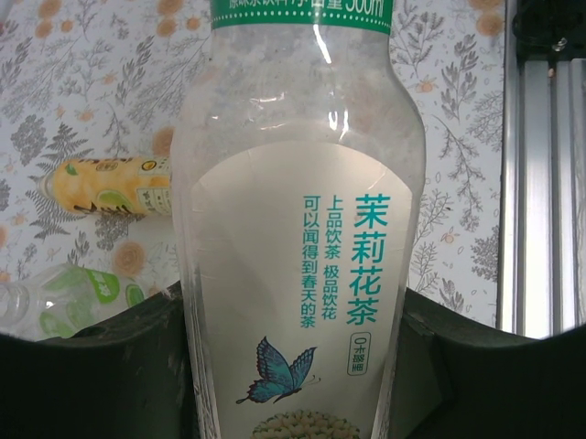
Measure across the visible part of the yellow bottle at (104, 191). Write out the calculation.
Physical size ≈ 5.6 cm
Endpoints: (104, 159), (104, 212)
Size in pixels = 212 − 159 = 53 px
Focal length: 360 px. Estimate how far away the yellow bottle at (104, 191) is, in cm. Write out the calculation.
Distance from the camera = focal length × physical size ÷ size in pixels = 360 × 5.6 ÷ 53 = 38.0 cm
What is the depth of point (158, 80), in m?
0.462
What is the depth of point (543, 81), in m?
0.371
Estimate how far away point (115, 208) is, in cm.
37.5
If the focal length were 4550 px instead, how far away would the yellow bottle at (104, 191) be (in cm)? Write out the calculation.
Distance from the camera = focal length × physical size ÷ size in pixels = 4550 × 5.6 ÷ 53 = 480.8 cm
